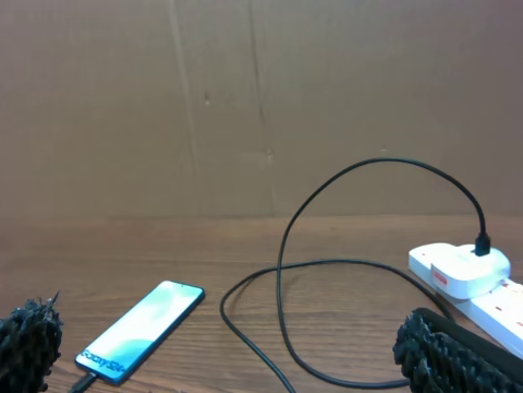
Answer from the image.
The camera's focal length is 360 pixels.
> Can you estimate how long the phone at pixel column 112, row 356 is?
6.0 inches
